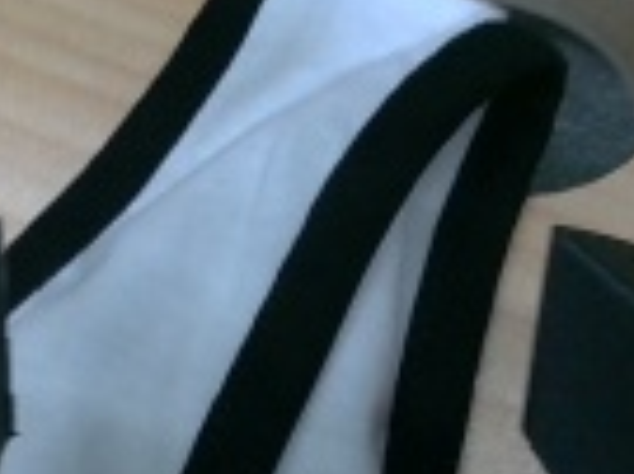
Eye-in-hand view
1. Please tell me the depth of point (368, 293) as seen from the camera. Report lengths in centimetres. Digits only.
13
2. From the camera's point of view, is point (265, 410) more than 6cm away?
yes
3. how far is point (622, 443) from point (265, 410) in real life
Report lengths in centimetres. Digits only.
5
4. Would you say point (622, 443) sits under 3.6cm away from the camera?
no
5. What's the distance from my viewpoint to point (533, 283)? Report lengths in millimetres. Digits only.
141
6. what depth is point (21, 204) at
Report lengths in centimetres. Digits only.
15
